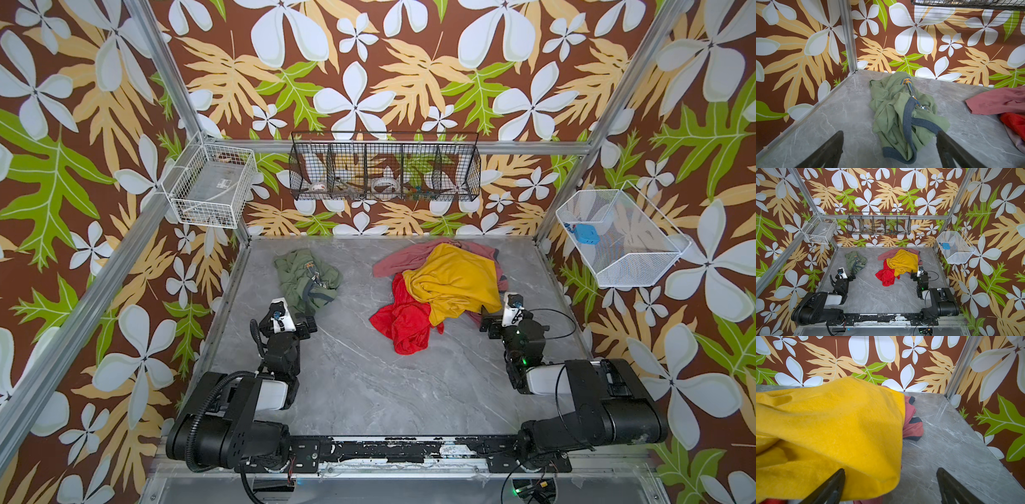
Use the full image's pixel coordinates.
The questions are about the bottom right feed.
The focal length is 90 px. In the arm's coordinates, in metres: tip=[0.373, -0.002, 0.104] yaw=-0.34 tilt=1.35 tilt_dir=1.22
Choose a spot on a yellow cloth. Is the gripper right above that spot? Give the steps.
Yellow cloth: pixel (828, 423)
Going straight down, the gripper lands at: (889, 473)
Error right in the image ≈ -0.062 m
Error up in the image ≈ 0.030 m
Image right, in the arm's axes = (cos(yaw), sin(yaw)) = (cos(-0.34), sin(-0.34)) = (0.943, -0.333)
Image up, in the arm's axes = (-sin(yaw), cos(yaw)) = (0.333, 0.943)
Move = error right · image right + error up · image up = -0.062 · (0.943, -0.333) + 0.030 · (0.333, 0.943) = (-0.048, 0.049) m
Goal = tip + move = (0.373, -0.002) + (-0.048, 0.049) = (0.325, 0.047) m
Distance to move = √((-0.048)² + 0.049²) = 0.069 m
Lined up (within 0.02 m)? 0.069 ≥ 0.02, so no
